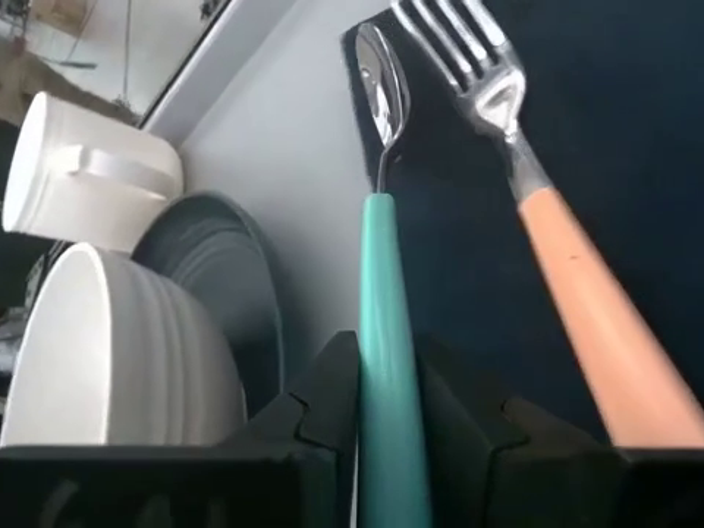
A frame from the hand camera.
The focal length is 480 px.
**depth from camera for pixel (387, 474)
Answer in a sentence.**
It's 7.3 centimeters away.

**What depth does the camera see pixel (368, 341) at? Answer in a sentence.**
The depth is 9.1 centimeters.

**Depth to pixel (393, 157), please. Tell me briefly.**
Approximately 17.3 centimeters.

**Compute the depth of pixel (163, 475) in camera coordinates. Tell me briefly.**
3.6 centimeters, roughly.

